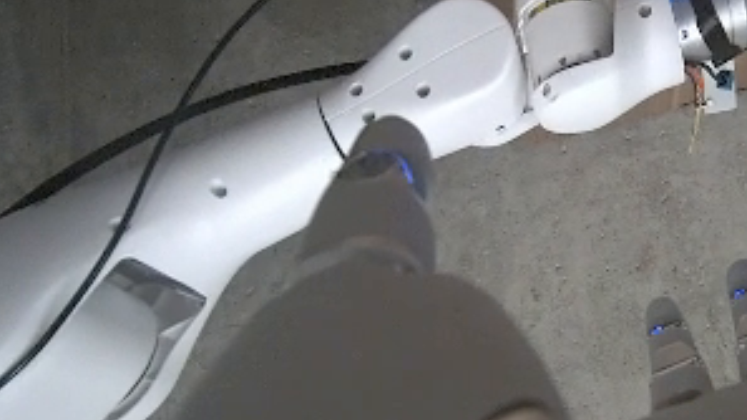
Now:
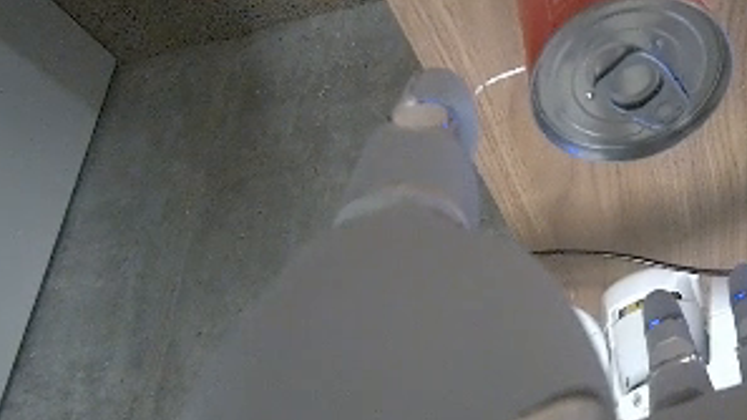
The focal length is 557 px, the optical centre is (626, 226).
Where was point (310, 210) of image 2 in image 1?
out of view
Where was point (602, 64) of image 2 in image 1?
out of view
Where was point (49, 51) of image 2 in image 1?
out of view
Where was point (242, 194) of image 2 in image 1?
out of view
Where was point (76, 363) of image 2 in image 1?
out of view
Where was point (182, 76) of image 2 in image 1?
out of view
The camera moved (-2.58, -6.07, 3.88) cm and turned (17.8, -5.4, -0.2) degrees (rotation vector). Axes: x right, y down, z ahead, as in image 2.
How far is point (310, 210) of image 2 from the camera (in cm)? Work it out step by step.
Match in image 1: out of view, so can't triangulate
Estimated depth ~ 96.0 cm
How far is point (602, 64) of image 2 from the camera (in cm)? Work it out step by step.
Match in image 1: out of view, so can't triangulate
Estimated depth ~ 17.3 cm
